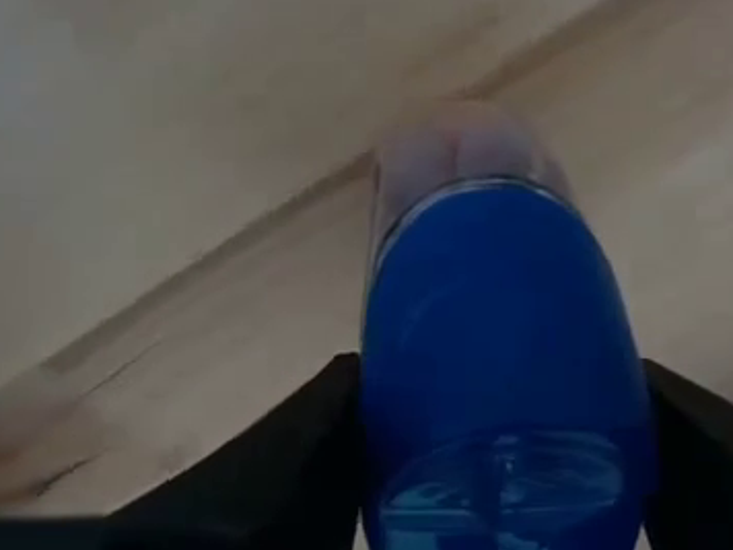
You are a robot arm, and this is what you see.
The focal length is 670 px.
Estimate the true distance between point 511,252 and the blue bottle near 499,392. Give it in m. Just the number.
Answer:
0.018
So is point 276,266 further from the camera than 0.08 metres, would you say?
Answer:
yes
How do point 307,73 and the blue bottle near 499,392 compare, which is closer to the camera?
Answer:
blue bottle near 499,392
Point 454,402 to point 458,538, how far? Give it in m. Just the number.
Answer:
0.019
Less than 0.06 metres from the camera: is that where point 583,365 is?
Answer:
no
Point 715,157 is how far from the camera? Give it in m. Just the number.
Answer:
0.163
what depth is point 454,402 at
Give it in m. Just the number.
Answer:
0.079
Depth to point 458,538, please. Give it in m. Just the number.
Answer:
0.084
